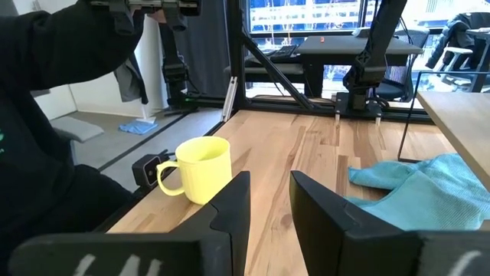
* **the mug at x=203, y=169 offset from the fingertips along pointing direction:** 23 cm.
* **the mug at x=203, y=169 left-right relation to gripper:** Left.
